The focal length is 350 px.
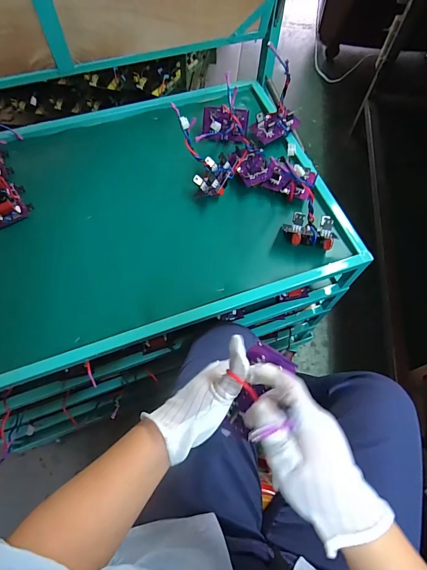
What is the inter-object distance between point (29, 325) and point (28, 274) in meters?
0.101

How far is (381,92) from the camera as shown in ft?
4.402

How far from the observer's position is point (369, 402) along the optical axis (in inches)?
21.20

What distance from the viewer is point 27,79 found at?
685 mm

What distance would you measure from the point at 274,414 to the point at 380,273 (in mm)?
995

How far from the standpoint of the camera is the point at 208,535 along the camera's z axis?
396 millimetres

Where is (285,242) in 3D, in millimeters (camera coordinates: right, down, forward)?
(134, -79, 650)

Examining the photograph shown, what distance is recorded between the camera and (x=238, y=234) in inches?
26.42

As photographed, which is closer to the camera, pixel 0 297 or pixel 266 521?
pixel 266 521

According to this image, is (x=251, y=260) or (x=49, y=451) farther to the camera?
(x=49, y=451)

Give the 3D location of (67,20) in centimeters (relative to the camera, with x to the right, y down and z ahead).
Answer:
(-25.5, -45.9, 60.4)

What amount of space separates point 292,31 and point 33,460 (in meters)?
2.421

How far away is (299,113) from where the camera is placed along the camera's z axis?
5.663 feet

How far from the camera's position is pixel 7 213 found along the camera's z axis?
0.659 metres

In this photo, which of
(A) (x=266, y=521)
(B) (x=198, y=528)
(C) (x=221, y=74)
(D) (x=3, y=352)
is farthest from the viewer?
(C) (x=221, y=74)

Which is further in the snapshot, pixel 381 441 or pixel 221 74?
pixel 221 74

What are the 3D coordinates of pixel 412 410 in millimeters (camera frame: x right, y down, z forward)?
(317, 199, 552)

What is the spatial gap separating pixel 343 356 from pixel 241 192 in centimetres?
77.1

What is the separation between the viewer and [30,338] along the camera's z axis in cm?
58.7

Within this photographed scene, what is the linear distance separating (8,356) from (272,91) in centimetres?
80.5

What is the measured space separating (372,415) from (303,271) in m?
0.261

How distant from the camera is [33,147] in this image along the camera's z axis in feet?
2.515

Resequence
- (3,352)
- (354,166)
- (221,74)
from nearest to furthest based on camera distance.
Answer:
(3,352) < (354,166) < (221,74)
